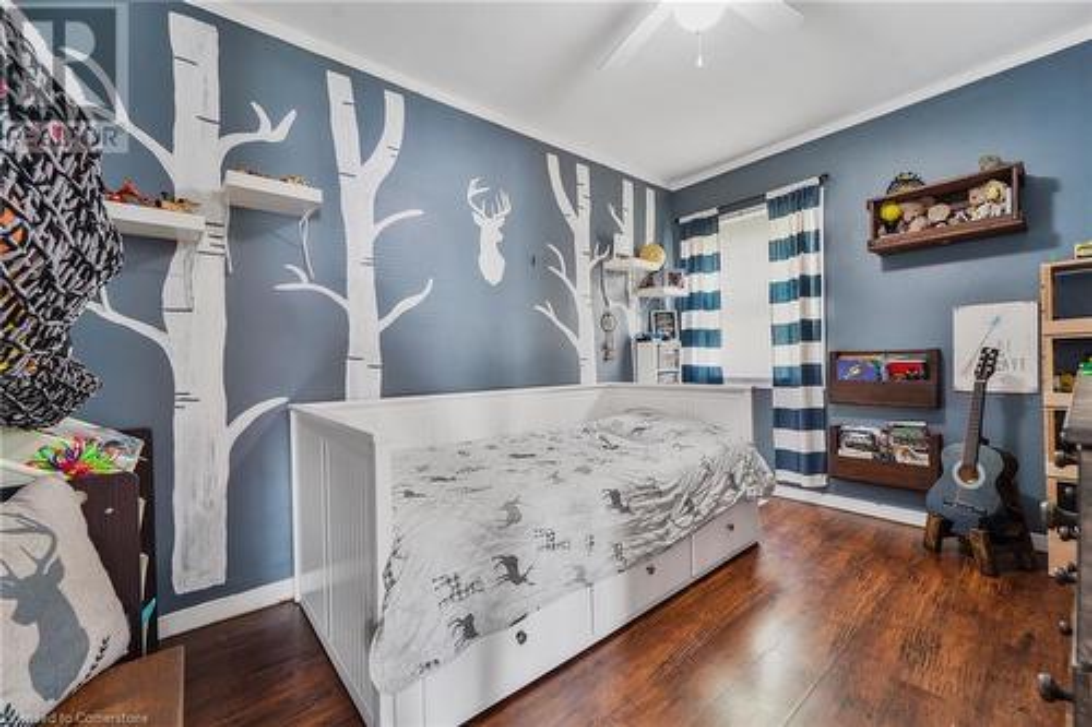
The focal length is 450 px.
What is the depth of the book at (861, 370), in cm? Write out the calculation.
Opposite edges: (834, 368), (882, 369)
True span ≈ 28.5 cm
Span in the image = √((882 − 834)² + (369 − 368)²) = 48 px
Distance = focal length × true span / span in the image = 450 × 28.5 / 48 = 267.2 cm
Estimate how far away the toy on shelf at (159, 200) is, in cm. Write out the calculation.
Opposite edges: (106, 191), (198, 205)
True span ≈ 31.4 cm
Span in the image = √((198 − 106)² + (205 − 191)²) = 93 px
Distance = focal length × true span / span in the image = 450 × 31.4 / 93 = 151.9 cm
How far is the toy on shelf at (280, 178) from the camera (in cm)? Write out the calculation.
Opposite edges: (234, 170), (308, 181)
True span ≈ 29.8 cm
Span in the image = √((308 − 234)² + (181 − 170)²) = 75 px
Distance = focal length × true span / span in the image = 450 × 29.8 / 75 = 178.8 cm
